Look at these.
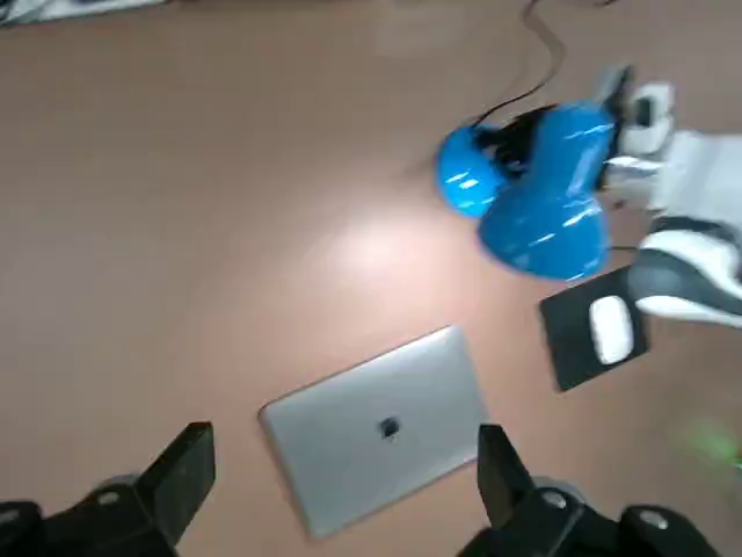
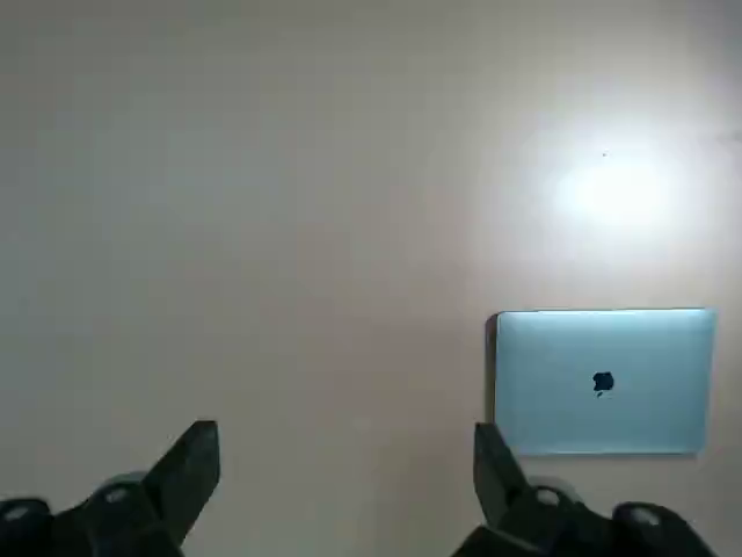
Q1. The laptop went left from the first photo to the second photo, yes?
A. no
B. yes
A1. A

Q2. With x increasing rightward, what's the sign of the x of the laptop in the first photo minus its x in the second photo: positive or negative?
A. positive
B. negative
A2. B

